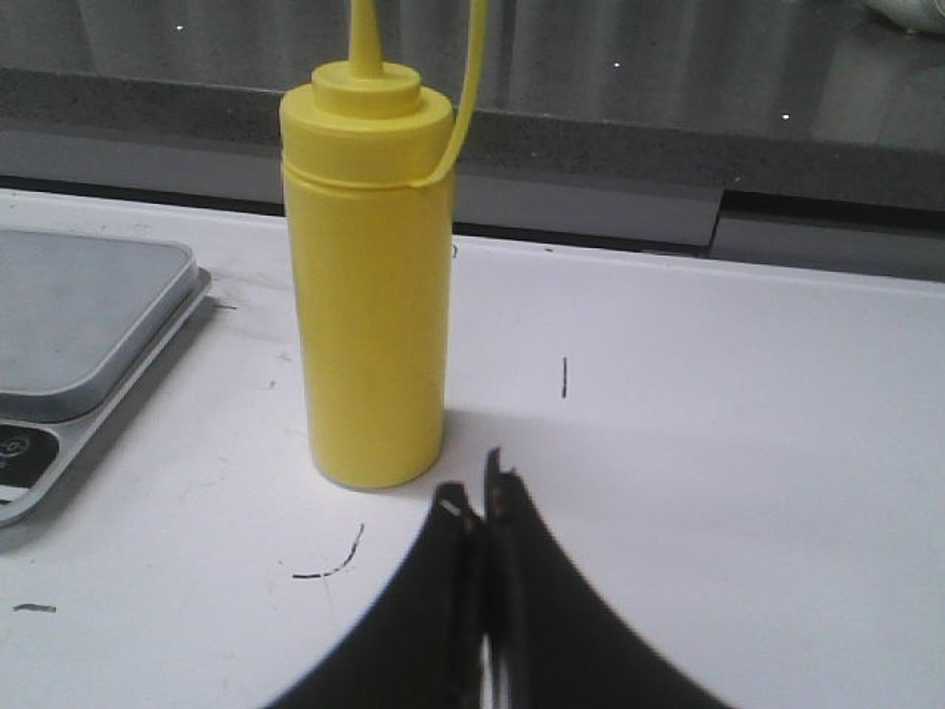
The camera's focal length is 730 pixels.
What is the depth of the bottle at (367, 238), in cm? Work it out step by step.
Physical size ≈ 5.9 cm
Edge pixels: (290, 230), (450, 248)
Apparent size = √((450 - 290)² + (248 - 230)²) = 161 px
Distance = focal length · physical size / apparent size = 730 · 5.9 / 161 = 26.8 cm
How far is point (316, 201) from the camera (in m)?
0.249
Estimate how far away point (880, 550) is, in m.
0.312
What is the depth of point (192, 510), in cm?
30.8
